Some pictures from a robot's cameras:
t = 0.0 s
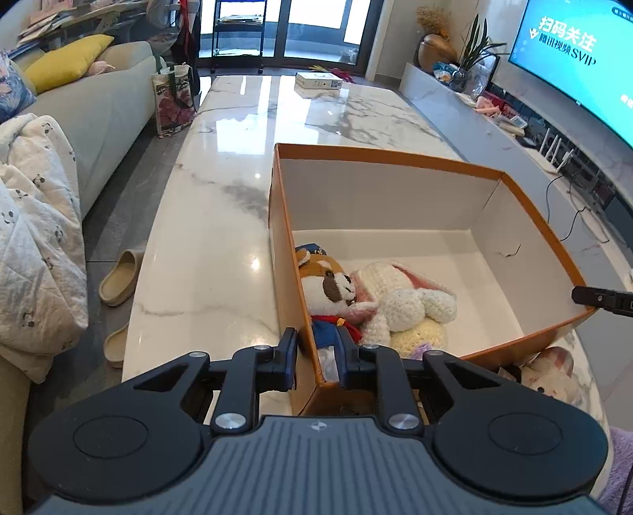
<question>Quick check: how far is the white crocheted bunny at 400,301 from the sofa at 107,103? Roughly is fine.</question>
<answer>around 106 cm</answer>
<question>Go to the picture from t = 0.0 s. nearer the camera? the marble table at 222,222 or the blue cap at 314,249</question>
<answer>the blue cap</answer>
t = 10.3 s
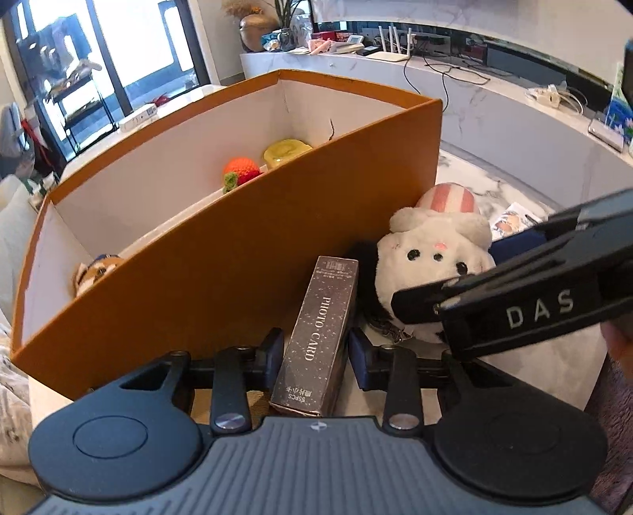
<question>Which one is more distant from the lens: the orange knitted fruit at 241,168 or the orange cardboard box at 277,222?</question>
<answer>the orange knitted fruit</answer>
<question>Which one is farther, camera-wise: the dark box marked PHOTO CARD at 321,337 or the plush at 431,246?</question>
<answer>the plush</answer>
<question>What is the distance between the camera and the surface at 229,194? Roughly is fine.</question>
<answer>around 12 cm</answer>
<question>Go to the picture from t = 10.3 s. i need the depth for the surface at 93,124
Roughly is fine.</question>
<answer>around 183 cm</answer>
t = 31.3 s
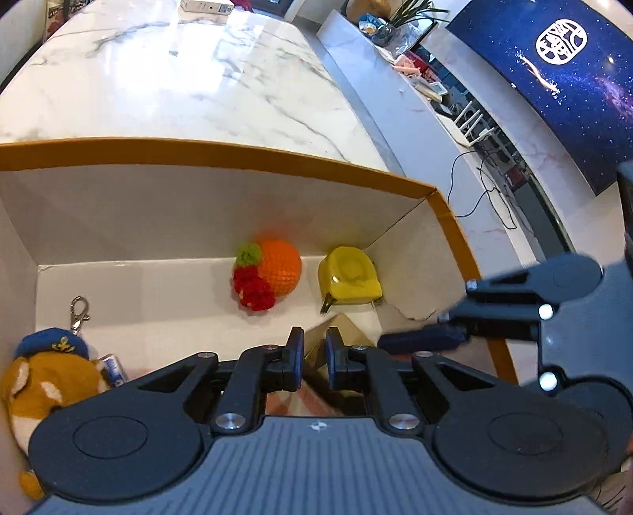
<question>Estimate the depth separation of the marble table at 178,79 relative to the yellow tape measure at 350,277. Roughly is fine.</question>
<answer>around 10 cm</answer>
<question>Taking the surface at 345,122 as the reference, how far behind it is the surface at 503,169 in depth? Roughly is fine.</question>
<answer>around 63 cm</answer>
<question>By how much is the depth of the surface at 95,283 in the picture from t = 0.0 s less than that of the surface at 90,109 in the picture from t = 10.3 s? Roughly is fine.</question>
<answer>91 cm</answer>
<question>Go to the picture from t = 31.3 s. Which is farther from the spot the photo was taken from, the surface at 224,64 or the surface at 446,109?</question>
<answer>the surface at 446,109</answer>
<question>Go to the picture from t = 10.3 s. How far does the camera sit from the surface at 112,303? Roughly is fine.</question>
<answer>around 10 cm</answer>
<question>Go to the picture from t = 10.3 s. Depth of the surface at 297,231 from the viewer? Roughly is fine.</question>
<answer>around 15 cm</answer>
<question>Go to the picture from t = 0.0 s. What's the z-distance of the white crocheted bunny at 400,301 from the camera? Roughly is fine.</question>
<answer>around 22 cm</answer>
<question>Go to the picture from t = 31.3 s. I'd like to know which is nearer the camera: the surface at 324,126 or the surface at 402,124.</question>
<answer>the surface at 324,126</answer>
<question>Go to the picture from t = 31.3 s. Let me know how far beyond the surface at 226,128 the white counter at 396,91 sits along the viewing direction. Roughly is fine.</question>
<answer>around 102 cm</answer>
